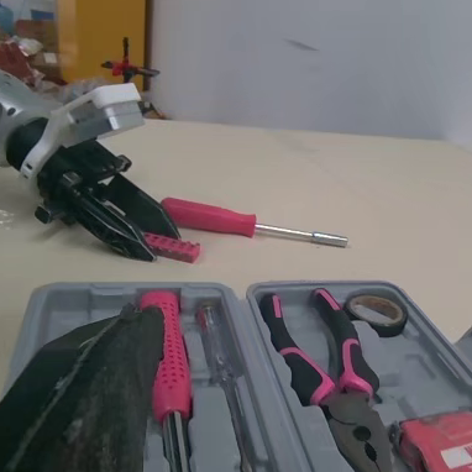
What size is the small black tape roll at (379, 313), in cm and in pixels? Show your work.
Real size ≈ 4.2 cm
Endpoints: (352, 296), (403, 329)
Size in pixels = sqrt((403 - 352)^2 + (329 - 296)^2) = 61 px
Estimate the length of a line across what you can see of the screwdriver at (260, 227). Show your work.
Real size ≈ 16.3 cm
Endpoints: (165, 210), (346, 243)
Size in pixels = sqrt((346 - 165)^2 + (243 - 210)^2) = 184 px
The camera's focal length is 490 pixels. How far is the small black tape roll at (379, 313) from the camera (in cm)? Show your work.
Depth = focal length * real size / size in pixels = 490 * 4.2 / 61 = 33.7 cm
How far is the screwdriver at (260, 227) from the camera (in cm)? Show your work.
Depth = focal length * real size / size in pixels = 490 * 16.3 / 184 = 43.4 cm
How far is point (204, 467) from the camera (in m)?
0.20
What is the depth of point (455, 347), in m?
0.30
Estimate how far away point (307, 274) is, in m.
0.39
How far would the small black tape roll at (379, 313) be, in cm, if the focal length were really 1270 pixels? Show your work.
Depth = focal length * real size / size in pixels = 1270 * 4.2 / 61 = 87.4 cm
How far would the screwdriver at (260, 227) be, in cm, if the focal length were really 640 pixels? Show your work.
Depth = focal length * real size / size in pixels = 640 * 16.3 / 184 = 56.7 cm
